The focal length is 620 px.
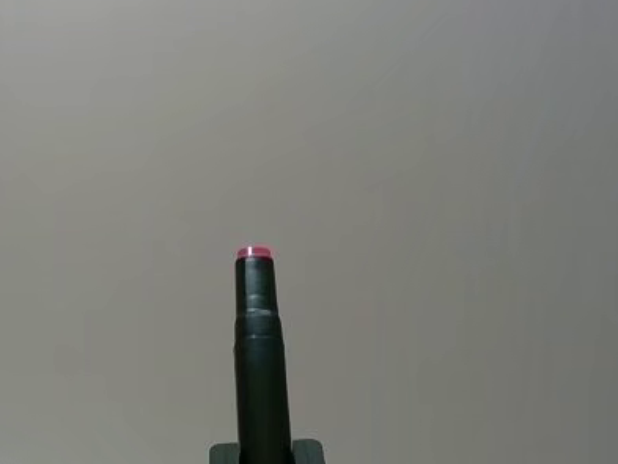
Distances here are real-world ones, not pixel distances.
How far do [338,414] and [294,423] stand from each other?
0.112 feet

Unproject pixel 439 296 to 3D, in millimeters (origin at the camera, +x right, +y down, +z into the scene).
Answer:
(76, 38, 371)

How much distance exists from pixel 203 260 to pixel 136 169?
0.305 ft

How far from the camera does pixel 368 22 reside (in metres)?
0.394

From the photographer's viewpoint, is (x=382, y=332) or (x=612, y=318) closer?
(x=612, y=318)

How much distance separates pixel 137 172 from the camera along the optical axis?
470mm

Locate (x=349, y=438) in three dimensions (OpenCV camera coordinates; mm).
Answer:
(26, 133, 394)

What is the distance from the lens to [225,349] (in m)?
0.436

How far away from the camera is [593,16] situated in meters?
0.341

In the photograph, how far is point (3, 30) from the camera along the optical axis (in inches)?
20.42

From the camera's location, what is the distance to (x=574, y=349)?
339 mm

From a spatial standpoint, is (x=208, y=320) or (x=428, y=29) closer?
(x=428, y=29)

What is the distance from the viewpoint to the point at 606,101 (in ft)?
1.105

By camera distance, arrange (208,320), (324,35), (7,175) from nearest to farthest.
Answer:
(324,35) → (208,320) → (7,175)

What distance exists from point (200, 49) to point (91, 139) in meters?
0.118

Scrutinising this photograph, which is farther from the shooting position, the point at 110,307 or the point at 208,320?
the point at 110,307

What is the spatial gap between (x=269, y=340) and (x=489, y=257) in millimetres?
225

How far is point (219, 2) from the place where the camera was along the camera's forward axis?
438mm

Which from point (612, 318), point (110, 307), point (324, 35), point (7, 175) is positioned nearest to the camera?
point (612, 318)

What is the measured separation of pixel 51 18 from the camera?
49.8 centimetres

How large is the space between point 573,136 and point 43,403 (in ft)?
1.491

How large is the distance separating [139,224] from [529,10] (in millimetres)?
297

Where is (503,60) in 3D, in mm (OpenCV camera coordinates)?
(107, -94, 359)
